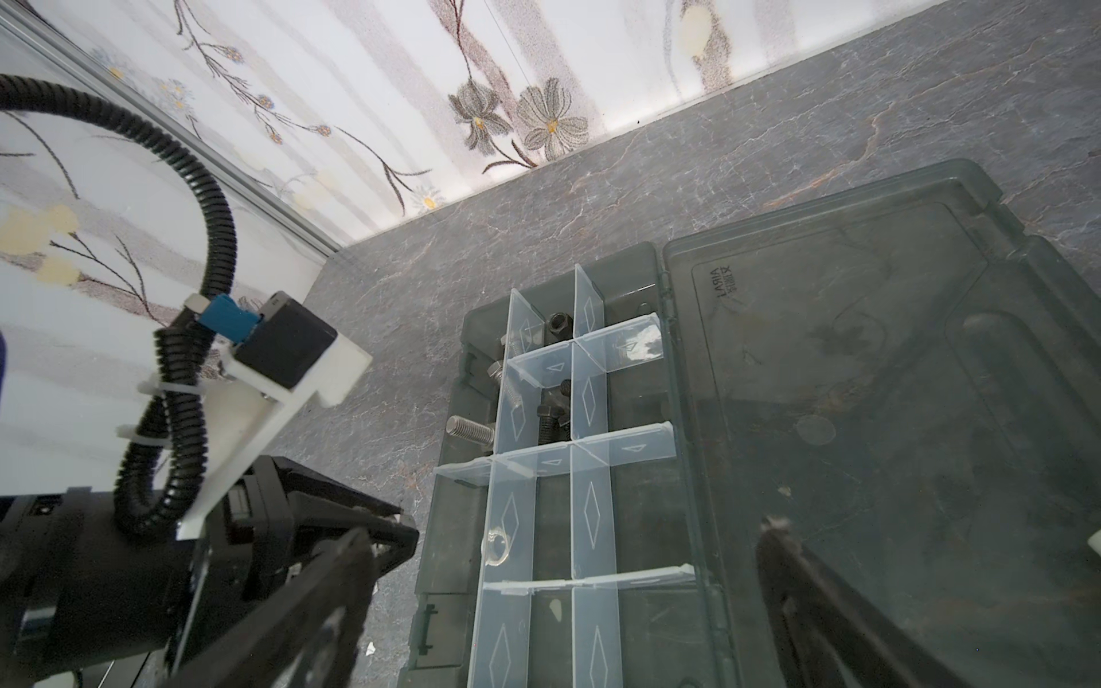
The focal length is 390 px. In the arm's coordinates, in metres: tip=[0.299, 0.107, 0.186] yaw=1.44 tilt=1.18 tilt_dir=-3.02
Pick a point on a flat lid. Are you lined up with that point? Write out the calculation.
Flat lid: at (894, 370)
Going straight down, the gripper lands at: (697, 600)
Error right in the image ~ 0.124 m
Error up in the image ~ 0.105 m
Image right, in the arm's axes = (cos(yaw), sin(yaw)) = (cos(1.44), sin(1.44)) = (0.130, 0.991)
Image up, in the arm's axes = (-sin(yaw), cos(yaw)) = (-0.991, 0.130)
Move = error right * image right + error up * image up = 0.124 * (0.130, 0.991) + 0.105 * (-0.991, 0.130) = (-0.088, 0.137) m
Goal = tip + move = (0.299, 0.107) + (-0.088, 0.137) = (0.211, 0.244) m
Length of the move = sqrt((-0.088)**2 + 0.137**2) = 0.163 m
Lined up (within 0.02 m)? 0.163 >= 0.02, so no
